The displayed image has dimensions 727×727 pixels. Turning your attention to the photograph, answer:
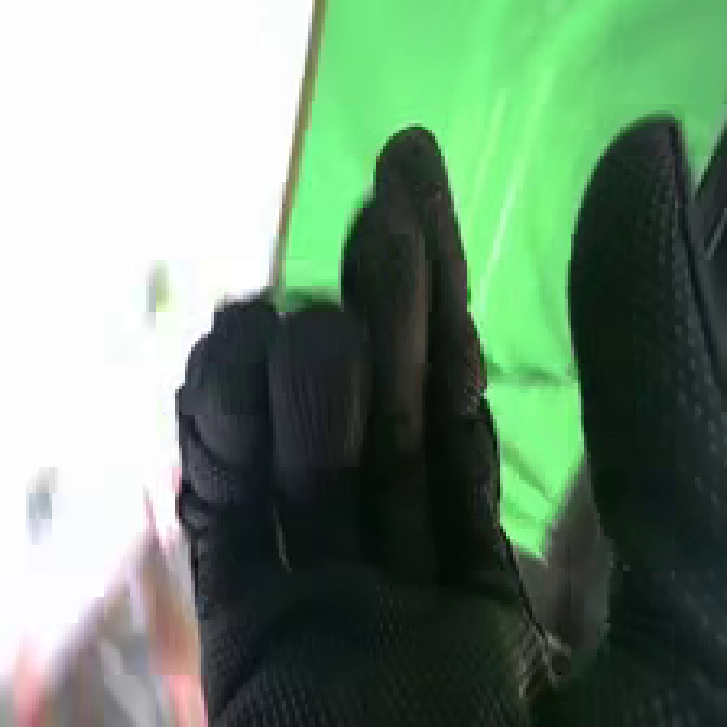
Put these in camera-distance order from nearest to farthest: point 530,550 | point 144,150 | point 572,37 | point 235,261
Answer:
point 144,150, point 235,261, point 572,37, point 530,550

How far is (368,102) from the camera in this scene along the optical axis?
120.8 cm

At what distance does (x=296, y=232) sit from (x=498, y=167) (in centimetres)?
72.2

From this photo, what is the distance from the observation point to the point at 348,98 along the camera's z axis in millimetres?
1220

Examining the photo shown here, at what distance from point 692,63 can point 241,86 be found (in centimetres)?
137.5

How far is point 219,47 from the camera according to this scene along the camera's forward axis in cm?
24.2

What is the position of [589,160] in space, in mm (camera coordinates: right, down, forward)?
(706, -359, 1157)

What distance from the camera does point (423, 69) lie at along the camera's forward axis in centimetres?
115.4

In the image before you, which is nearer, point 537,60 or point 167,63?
point 167,63

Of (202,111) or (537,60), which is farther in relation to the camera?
(537,60)

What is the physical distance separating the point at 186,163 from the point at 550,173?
1.209 m

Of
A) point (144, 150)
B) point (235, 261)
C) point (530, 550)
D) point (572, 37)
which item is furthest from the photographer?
point (530, 550)

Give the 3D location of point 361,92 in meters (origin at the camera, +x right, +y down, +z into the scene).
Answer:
(-0.017, -0.498, 1.206)

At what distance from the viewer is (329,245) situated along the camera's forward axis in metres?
1.364

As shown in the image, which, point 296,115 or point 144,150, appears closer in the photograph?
point 144,150

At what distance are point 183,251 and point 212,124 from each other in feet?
0.176

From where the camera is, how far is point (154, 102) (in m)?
0.199

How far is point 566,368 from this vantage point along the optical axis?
131.3cm

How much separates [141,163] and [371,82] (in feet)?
3.602

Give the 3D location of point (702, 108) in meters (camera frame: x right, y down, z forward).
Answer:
(1.004, -0.425, 1.089)

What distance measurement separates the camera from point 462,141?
118.8 centimetres

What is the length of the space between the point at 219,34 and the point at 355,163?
106.6 cm

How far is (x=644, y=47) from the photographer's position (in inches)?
42.59
